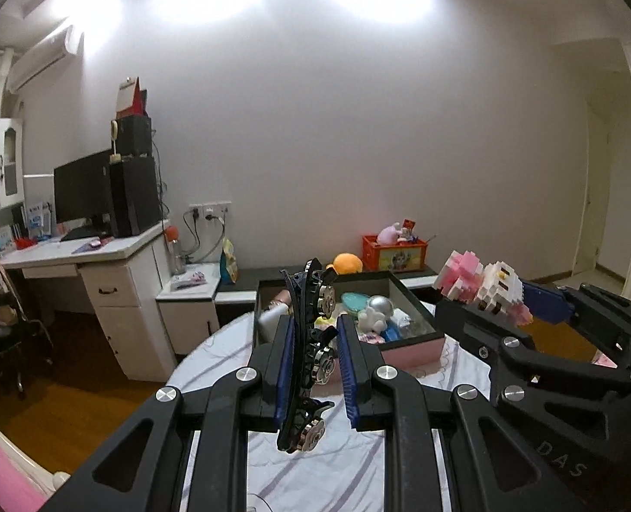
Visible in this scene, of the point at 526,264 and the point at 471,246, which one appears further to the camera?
the point at 526,264

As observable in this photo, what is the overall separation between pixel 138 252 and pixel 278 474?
1086 millimetres

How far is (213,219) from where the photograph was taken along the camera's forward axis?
1.376 meters

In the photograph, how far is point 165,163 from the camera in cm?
124.4

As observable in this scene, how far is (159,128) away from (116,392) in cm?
145.9

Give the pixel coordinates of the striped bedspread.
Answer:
[320, 484]

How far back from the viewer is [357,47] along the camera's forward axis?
3.825ft

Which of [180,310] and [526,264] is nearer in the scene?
[180,310]

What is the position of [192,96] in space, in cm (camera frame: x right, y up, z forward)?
(-66.6, 86.7, 114.2)

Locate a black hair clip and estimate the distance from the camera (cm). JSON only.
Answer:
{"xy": [307, 348], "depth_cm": 11.2}

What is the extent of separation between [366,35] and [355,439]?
176.4 cm

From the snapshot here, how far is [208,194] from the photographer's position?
134.5 centimetres

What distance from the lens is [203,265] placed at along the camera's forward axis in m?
1.418

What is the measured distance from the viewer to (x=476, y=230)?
5.448 ft

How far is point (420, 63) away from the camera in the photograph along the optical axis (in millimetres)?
1231

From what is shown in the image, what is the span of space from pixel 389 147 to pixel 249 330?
1.321 meters

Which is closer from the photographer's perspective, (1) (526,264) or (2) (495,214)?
(2) (495,214)

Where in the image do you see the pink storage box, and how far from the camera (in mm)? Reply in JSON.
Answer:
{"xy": [410, 351], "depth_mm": 344}

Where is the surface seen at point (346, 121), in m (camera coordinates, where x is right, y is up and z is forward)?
(0.171, 0.732, 1.316)

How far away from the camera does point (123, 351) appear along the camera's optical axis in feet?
3.286
